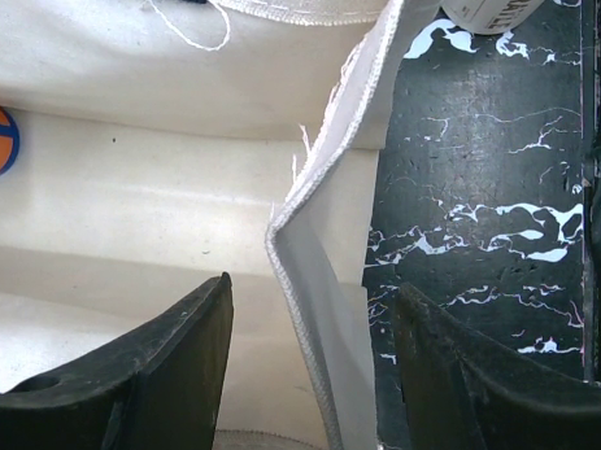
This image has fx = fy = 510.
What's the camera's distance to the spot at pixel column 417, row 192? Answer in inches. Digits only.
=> 13.7
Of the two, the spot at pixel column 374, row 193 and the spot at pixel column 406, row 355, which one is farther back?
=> spot at pixel column 374, row 193
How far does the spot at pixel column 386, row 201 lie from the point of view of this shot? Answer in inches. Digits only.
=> 13.8
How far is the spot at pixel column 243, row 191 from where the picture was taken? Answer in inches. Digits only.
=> 14.1
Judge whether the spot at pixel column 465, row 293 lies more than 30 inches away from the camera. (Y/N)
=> N.
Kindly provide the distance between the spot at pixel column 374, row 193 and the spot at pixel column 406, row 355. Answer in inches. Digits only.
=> 9.1
